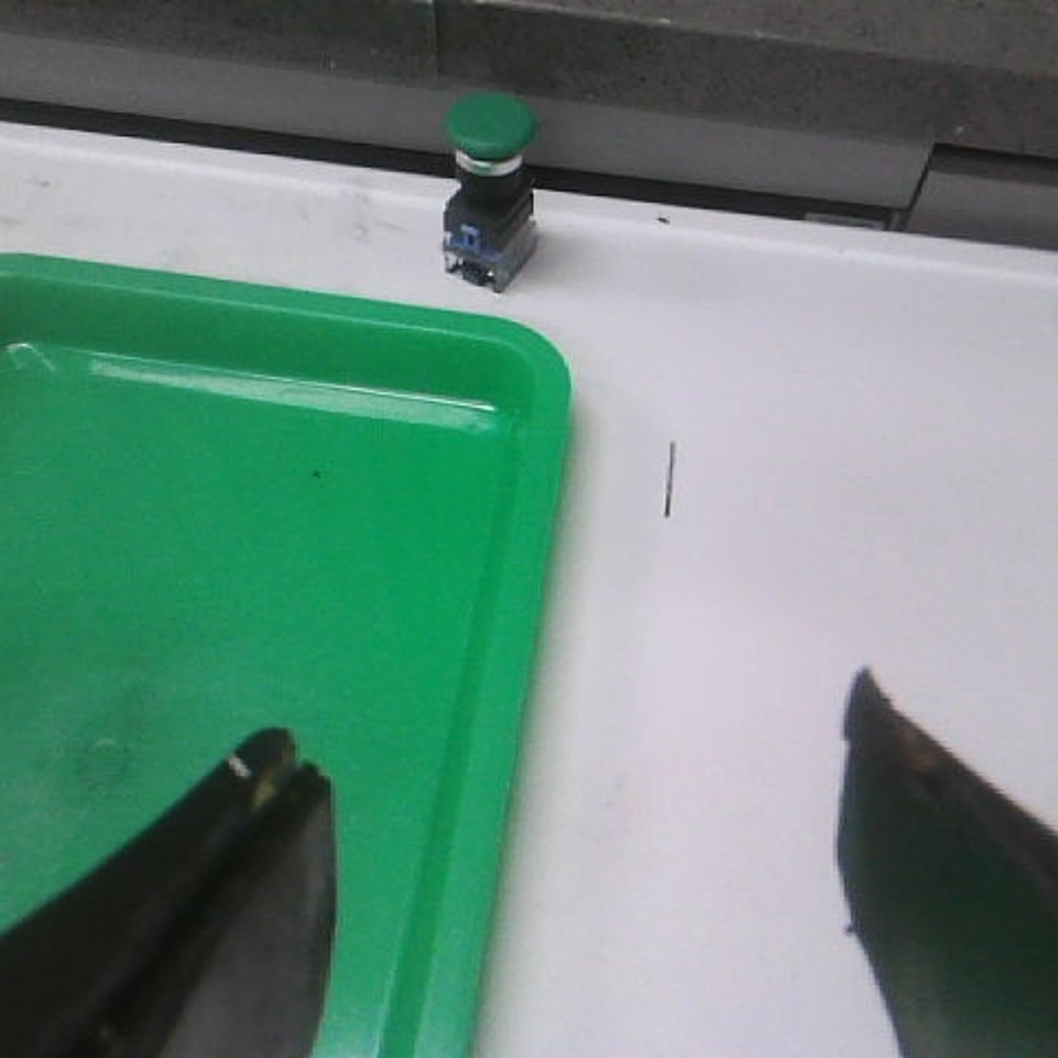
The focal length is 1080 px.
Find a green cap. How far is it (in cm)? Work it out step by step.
Position in the image: (488, 126)
Opposite edges: (446, 126), (534, 126)
Apparent span = 534 - 446 = 88 px
True span ~ 3.6 cm
Depth = focal length * true span / apparent span = 1080 * 3.6 / 88 = 44.2 cm
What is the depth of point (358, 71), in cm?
48.7
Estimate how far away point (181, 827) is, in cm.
9.0
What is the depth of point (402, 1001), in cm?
30.9
